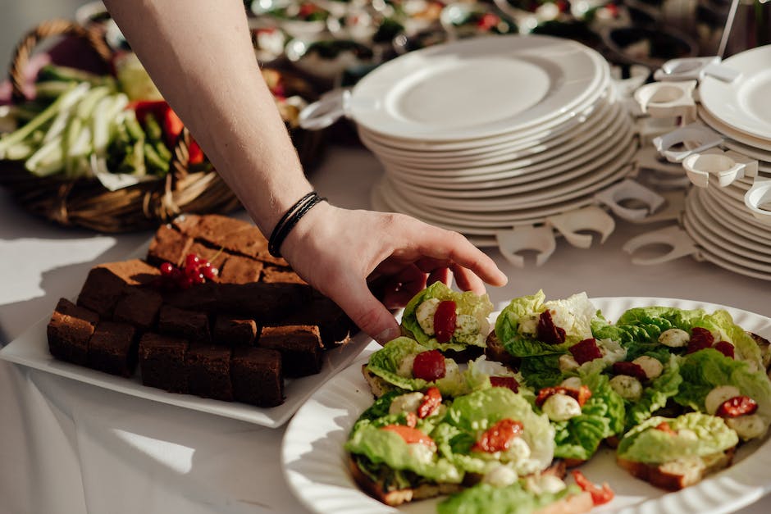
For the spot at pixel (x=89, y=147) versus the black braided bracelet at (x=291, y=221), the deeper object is the spot at pixel (x=89, y=147).
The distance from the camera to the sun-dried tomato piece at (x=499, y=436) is 0.87 metres.
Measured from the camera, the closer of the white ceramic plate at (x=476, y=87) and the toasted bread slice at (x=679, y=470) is the toasted bread slice.
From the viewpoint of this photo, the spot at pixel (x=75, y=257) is 1.26 metres away.
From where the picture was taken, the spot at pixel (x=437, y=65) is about 1.32 metres away.
